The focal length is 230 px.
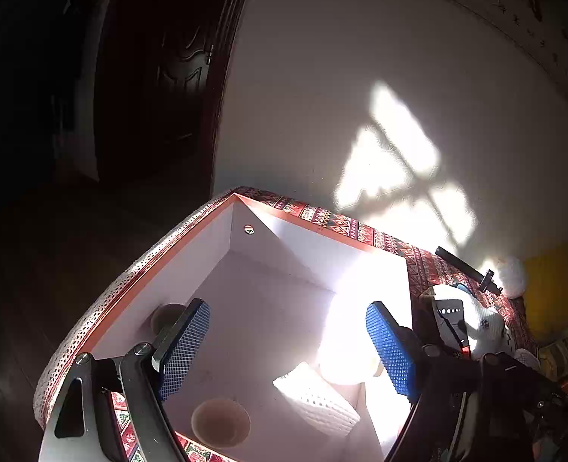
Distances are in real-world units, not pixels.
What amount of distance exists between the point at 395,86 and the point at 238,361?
71.5 centimetres

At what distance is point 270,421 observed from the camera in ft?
0.683

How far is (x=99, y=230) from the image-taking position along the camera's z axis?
3.164 feet

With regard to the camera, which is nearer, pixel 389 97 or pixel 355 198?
pixel 389 97

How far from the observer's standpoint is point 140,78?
98.1 centimetres

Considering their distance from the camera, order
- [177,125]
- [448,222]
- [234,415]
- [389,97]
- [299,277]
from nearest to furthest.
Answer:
1. [234,415]
2. [299,277]
3. [389,97]
4. [448,222]
5. [177,125]

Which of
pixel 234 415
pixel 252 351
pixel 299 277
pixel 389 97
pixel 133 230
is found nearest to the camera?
pixel 234 415

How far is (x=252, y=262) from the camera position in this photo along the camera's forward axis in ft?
1.399

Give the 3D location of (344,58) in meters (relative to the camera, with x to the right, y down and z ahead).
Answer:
(0.168, -0.481, 0.497)

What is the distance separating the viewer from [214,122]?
2.325ft

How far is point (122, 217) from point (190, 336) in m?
1.347

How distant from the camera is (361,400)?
23.1 cm

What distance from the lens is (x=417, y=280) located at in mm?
491

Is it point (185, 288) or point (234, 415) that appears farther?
point (185, 288)

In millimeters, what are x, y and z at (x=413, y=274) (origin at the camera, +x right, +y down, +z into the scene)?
(322, 107, 506)

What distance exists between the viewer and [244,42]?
54.1cm

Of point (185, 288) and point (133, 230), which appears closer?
point (185, 288)

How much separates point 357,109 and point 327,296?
507 mm

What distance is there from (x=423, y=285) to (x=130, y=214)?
4.631ft

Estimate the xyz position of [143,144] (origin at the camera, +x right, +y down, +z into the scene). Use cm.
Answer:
(-96.0, -60.2, 130.6)

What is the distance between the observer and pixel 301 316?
350 millimetres

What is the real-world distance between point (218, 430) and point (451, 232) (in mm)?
818

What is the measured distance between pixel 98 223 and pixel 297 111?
3.900ft
